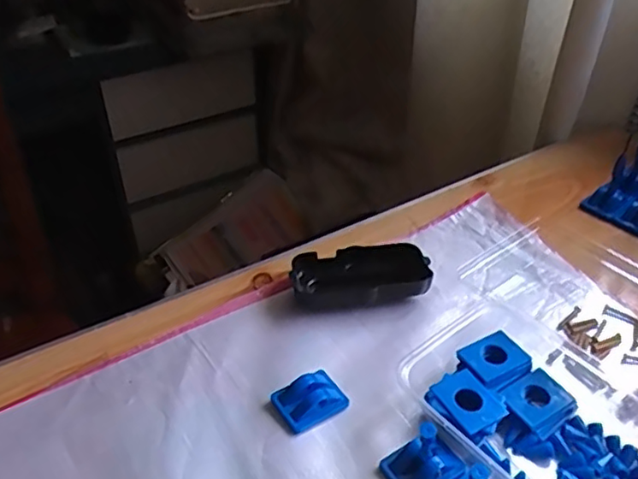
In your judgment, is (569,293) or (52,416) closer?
(52,416)

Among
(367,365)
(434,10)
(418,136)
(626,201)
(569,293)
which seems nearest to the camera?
(367,365)

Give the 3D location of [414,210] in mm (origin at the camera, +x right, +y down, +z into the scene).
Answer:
(95, -29, 605)

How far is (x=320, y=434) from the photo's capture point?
395 millimetres

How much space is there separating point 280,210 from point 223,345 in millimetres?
861

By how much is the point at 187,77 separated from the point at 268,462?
2.932 feet

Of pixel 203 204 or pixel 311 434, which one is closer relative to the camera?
pixel 311 434

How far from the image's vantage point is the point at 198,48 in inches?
43.01

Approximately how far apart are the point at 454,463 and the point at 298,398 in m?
0.105

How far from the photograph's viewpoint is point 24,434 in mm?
392

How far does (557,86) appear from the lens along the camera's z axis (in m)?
0.714

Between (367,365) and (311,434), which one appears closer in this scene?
(311,434)

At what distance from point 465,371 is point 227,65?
0.897 metres

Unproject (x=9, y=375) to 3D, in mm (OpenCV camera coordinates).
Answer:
(-222, 97, 435)

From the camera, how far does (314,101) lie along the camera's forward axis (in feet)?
4.196

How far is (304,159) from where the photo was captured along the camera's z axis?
1.308m

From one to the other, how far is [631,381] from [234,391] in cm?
28.1

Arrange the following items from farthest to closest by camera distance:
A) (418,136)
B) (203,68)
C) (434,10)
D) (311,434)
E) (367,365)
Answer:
(203,68) > (418,136) > (434,10) > (367,365) > (311,434)

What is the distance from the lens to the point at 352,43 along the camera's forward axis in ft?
4.058

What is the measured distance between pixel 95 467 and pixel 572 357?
336 millimetres

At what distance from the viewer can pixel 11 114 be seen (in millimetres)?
949

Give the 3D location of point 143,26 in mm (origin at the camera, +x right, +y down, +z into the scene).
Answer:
(-311, -376, 1074)

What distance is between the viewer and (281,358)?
0.446 m
